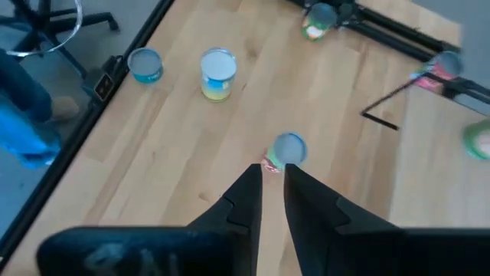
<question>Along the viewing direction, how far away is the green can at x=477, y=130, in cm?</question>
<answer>40.9 cm</answer>
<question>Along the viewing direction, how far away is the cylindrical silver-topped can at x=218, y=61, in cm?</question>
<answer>45.0 cm</answer>
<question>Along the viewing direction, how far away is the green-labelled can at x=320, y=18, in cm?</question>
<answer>57.3 cm</answer>
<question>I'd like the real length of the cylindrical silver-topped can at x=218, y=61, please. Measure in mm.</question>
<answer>110 mm</answer>
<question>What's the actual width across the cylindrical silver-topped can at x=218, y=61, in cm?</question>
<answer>6.1 cm</answer>
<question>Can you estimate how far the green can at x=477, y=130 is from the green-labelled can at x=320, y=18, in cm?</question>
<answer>37.7 cm</answer>
